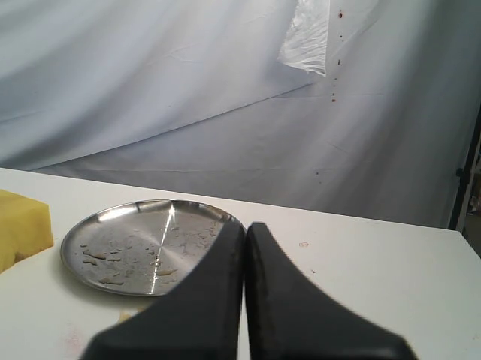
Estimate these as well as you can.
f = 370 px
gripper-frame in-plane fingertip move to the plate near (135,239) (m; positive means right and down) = [-0.14, 0.20]
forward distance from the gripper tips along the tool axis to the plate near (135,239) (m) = 0.35
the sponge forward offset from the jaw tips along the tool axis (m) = 0.30
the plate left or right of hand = left
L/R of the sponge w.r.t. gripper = left
